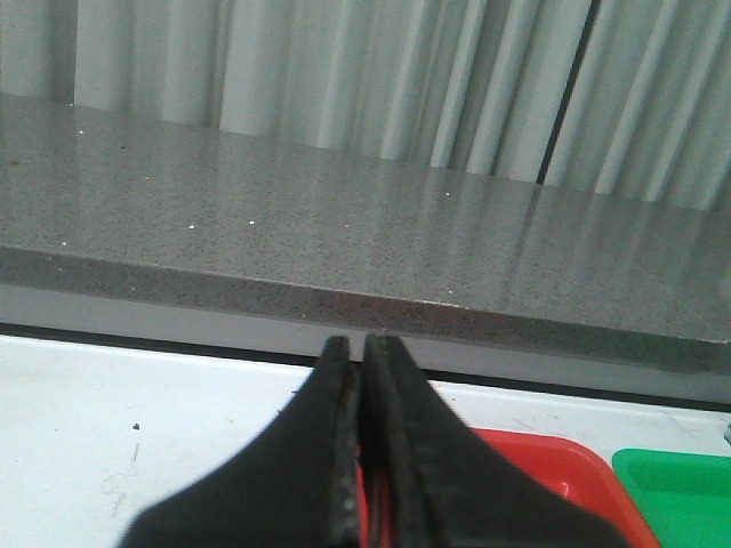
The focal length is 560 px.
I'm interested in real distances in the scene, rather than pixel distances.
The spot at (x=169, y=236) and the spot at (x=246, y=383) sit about 19 cm from each other.
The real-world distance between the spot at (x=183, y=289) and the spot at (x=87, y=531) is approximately 23 cm.
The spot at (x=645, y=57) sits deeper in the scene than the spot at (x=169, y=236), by 53 cm.
